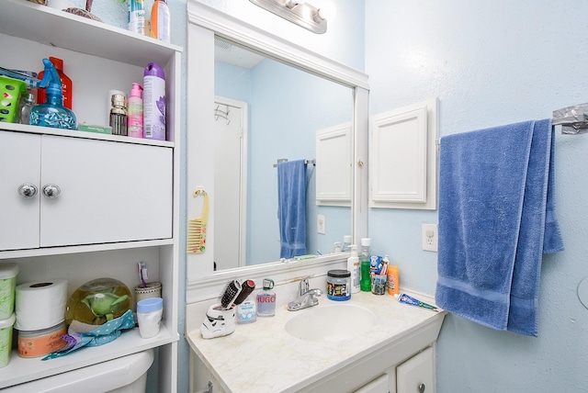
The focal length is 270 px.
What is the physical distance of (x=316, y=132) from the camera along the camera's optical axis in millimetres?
1413

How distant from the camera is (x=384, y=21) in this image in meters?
1.43

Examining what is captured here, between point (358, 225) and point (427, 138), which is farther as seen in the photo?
point (358, 225)

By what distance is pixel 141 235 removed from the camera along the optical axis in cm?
70

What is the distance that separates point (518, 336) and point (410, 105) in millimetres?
1021

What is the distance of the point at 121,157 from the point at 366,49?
54.9 inches

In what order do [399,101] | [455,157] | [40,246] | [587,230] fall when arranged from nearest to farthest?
[40,246] < [587,230] < [455,157] < [399,101]

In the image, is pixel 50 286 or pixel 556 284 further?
pixel 556 284

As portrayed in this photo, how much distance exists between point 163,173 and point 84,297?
1.31 feet

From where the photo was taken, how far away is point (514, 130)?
93 cm

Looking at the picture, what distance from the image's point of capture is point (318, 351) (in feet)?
2.70

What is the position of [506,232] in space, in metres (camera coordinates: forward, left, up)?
(0.94, -0.74, -0.13)

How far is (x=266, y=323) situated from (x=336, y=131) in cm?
99

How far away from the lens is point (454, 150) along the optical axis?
1.09 m

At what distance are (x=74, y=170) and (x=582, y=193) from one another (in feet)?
4.67

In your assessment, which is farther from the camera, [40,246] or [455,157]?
[455,157]

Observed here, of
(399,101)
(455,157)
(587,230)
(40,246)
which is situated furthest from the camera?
(399,101)

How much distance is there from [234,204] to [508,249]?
3.28 feet

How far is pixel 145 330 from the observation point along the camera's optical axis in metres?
0.72

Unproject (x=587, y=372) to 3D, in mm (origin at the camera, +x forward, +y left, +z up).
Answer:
(833, -903, -541)

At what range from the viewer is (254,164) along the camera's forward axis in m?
1.18

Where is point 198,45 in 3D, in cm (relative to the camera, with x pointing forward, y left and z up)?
(96, 34, 54)

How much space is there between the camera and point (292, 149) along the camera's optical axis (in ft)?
4.36
